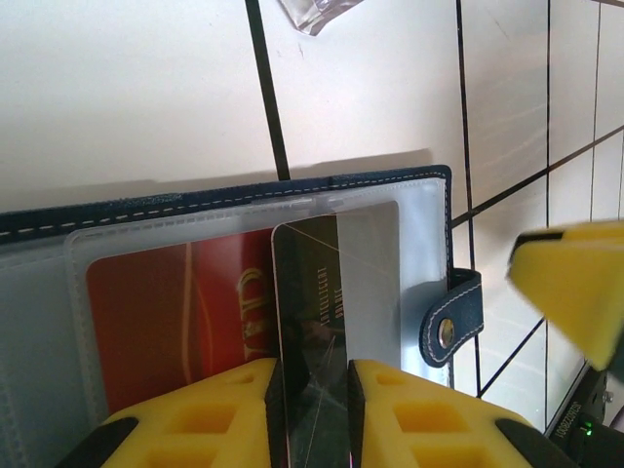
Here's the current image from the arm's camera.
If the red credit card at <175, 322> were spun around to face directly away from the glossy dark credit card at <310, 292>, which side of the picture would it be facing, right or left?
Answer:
left
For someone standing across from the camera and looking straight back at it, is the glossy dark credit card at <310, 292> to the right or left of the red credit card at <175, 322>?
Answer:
left
